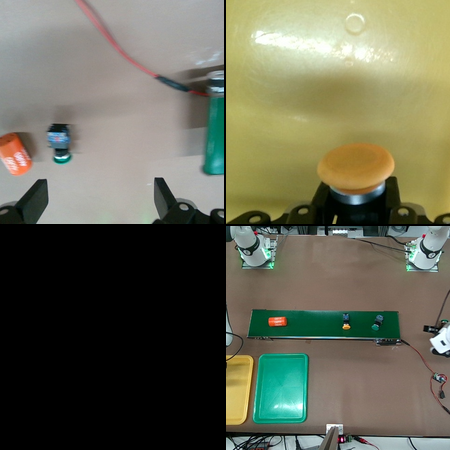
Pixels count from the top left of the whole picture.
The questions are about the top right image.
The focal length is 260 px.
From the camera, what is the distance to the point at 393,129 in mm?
213

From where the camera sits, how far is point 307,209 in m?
0.12

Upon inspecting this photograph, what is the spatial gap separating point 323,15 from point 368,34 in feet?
0.12

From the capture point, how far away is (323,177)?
140mm

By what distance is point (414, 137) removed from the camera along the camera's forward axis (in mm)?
214

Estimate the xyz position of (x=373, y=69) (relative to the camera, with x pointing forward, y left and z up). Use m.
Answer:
(0.205, -0.028, 0.034)

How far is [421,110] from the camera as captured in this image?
21.0 cm

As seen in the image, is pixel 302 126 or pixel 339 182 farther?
pixel 302 126

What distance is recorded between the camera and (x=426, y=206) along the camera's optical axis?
225 millimetres

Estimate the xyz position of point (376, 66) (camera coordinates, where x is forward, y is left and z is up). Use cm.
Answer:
(20.5, -3.0, 3.6)

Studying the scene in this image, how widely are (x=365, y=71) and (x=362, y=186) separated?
10.1cm

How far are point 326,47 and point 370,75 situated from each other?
0.130ft

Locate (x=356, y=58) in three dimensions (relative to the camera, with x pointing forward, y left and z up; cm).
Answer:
(20.4, -1.4, 4.2)

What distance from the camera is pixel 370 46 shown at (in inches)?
7.95

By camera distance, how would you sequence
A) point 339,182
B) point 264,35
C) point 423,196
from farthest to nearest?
point 423,196, point 264,35, point 339,182

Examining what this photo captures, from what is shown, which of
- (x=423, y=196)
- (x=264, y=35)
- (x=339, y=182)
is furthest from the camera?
(x=423, y=196)

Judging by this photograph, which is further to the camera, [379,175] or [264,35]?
[264,35]

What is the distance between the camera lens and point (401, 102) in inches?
8.24

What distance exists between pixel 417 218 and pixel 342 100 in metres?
0.12

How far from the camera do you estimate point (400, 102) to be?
209 millimetres

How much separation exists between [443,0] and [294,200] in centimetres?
20.0

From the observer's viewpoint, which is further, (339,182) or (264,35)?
(264,35)

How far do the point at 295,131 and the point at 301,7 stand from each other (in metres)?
0.10
